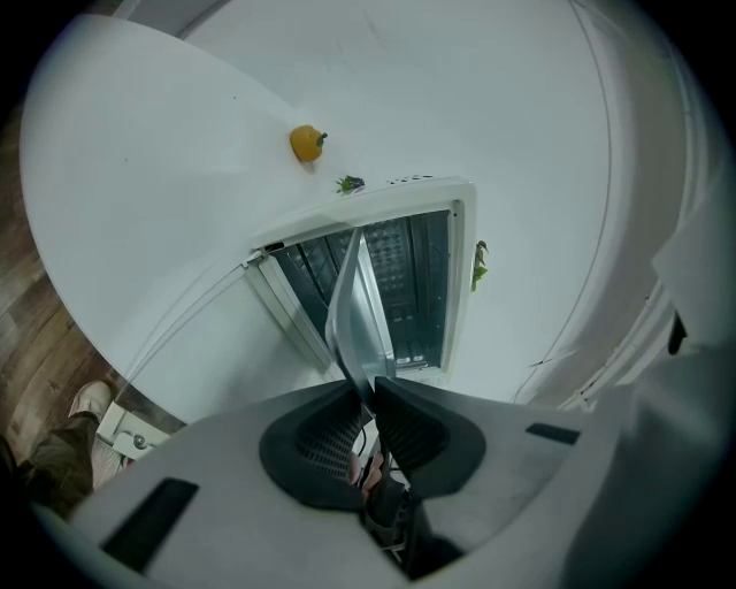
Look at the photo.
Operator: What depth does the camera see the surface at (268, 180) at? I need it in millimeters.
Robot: around 251 millimeters
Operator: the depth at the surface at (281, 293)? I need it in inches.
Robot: around 8.4 inches
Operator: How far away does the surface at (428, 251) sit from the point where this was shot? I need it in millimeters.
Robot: around 244 millimeters
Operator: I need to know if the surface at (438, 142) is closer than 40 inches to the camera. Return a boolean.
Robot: true
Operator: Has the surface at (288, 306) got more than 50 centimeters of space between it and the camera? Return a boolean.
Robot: false
